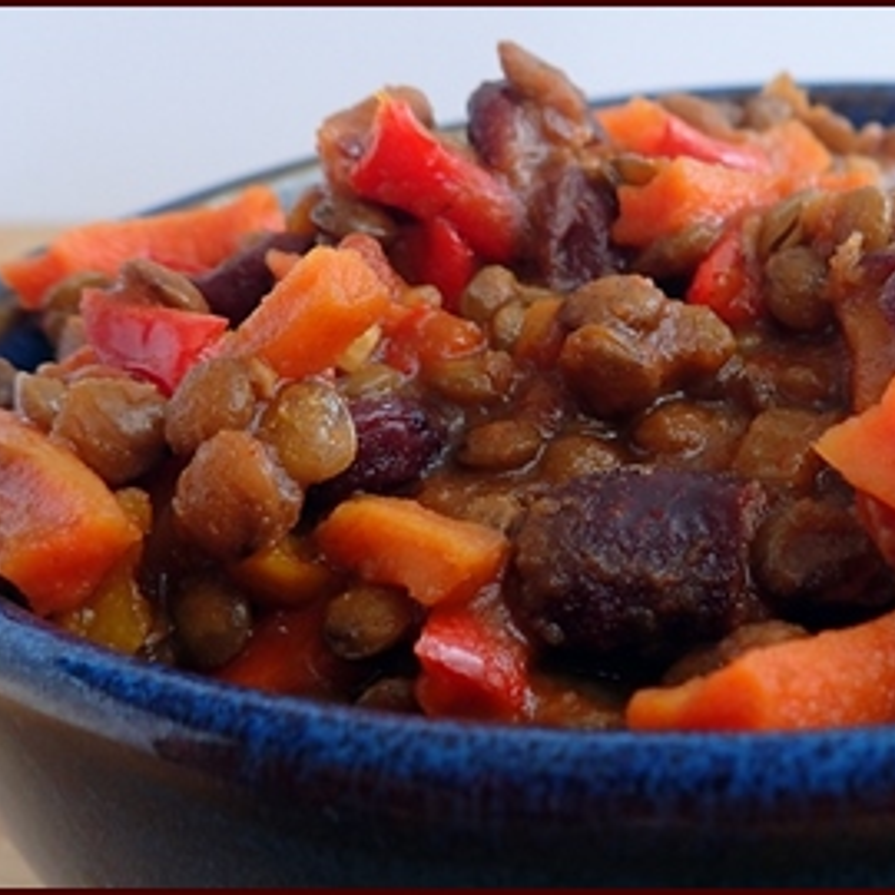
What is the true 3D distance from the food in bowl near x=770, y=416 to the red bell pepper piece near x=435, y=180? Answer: Roughly 34 millimeters
